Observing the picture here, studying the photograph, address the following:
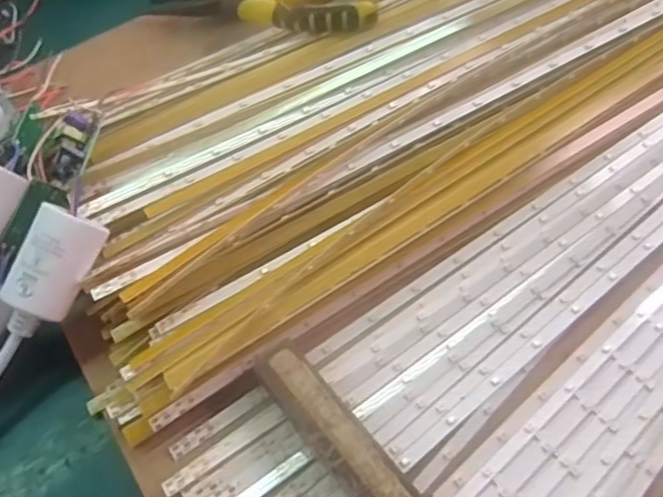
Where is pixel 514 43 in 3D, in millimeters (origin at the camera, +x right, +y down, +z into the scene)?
(98, -111, 335)

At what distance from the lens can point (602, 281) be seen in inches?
11.63

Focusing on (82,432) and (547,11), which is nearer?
(82,432)

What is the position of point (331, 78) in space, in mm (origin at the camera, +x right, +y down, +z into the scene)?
(0, -89, 321)

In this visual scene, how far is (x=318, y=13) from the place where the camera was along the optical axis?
0.336 m

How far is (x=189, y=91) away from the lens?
338mm

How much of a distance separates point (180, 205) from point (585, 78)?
217mm

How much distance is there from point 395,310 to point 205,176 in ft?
0.355

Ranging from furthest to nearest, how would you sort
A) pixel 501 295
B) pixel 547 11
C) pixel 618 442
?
pixel 547 11 → pixel 501 295 → pixel 618 442

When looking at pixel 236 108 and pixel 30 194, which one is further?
pixel 236 108

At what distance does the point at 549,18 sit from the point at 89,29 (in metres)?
0.290

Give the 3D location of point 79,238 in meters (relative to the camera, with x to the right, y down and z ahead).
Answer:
(-0.105, -0.005, 0.259)

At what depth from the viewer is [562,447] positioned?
265 millimetres

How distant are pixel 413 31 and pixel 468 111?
2.30 inches

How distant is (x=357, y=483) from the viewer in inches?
9.56

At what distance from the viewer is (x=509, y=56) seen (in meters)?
0.326

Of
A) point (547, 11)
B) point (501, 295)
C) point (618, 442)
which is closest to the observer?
point (618, 442)

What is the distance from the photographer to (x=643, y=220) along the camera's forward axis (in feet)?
1.009

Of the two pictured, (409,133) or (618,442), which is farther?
(409,133)

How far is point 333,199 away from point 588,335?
126 millimetres

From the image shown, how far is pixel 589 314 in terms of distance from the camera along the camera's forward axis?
29.0 centimetres

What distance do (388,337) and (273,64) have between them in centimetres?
16.1

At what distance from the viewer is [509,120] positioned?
31.7 centimetres
